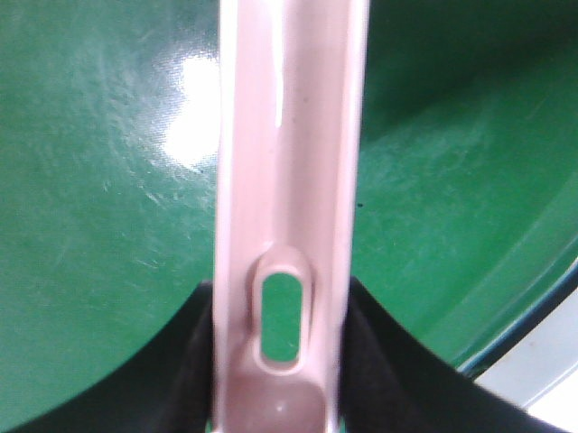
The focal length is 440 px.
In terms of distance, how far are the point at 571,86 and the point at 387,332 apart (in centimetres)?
14.4

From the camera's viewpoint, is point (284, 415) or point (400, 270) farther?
point (400, 270)

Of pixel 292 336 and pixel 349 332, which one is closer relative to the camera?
pixel 349 332

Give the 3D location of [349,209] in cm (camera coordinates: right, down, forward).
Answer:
(1.7, 0.3, 10.7)

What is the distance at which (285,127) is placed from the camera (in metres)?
0.116

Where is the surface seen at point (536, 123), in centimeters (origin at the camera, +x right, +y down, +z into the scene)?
(10.5, -3.1, 18.0)

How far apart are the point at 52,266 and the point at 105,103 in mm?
106

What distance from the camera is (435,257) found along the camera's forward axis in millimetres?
218

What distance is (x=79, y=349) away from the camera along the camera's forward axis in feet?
0.915

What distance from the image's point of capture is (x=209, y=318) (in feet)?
0.313

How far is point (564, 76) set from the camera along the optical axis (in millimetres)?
170

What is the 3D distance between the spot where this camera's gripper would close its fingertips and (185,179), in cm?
10.8

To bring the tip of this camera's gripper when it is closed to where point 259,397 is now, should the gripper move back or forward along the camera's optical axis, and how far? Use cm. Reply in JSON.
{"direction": "back", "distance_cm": 2.0}

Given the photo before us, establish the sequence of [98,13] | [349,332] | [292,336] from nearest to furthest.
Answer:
1. [349,332]
2. [98,13]
3. [292,336]

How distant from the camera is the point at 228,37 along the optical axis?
10.1 centimetres

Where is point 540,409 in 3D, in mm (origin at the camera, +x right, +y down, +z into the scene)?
(127, 102, 215)

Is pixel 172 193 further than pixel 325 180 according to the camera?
Yes

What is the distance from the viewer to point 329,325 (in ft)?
0.327

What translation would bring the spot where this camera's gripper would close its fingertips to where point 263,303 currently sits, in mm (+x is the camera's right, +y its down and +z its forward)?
(-7, 25, 111)

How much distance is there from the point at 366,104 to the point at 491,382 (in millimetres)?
163

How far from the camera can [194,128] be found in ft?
0.649

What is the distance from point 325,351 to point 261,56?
2.76 inches

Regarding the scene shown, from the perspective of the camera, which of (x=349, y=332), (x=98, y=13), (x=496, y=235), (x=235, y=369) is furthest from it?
(x=496, y=235)

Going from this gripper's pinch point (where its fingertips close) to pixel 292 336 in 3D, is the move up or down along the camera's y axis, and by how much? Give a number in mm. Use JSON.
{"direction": "down", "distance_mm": 44}

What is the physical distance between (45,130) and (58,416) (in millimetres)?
172

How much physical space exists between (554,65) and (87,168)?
204 mm

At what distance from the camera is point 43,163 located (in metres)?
0.215
